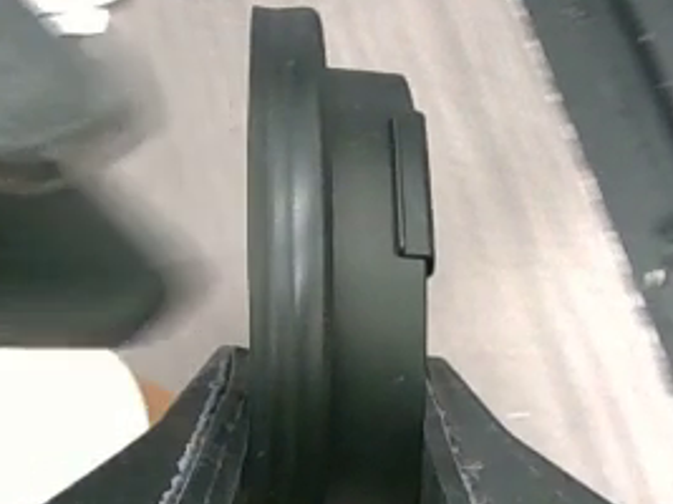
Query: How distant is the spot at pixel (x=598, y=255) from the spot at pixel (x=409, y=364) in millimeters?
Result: Roughly 299mm.
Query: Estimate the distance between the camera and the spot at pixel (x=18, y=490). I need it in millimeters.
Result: It's about 344mm away.
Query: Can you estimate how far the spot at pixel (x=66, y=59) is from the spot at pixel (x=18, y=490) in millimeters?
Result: approx 289mm
